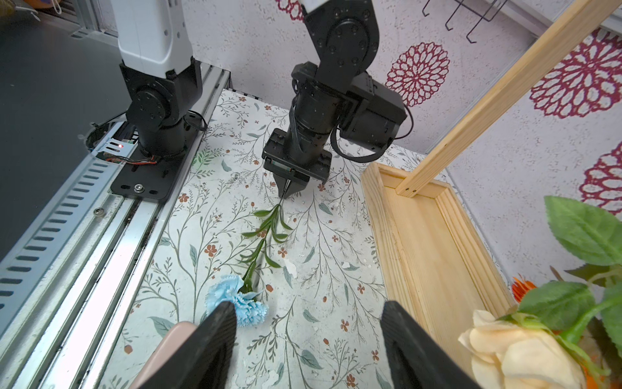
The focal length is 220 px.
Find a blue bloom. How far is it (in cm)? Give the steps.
Position in the image: (251, 311)
Edges: (208, 292), (267, 309)
Size in the image = √((267 − 208)² + (309 − 292)²) = 61 px
True size ≈ 7.1 cm
Depth = focal length × true size / size in the image = 220 × 7.1 / 61 = 25.6 cm
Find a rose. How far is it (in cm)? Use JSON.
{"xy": [521, 358], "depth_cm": 16.1}
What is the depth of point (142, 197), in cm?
31.1
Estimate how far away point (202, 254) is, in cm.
30.3
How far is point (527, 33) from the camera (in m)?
0.538
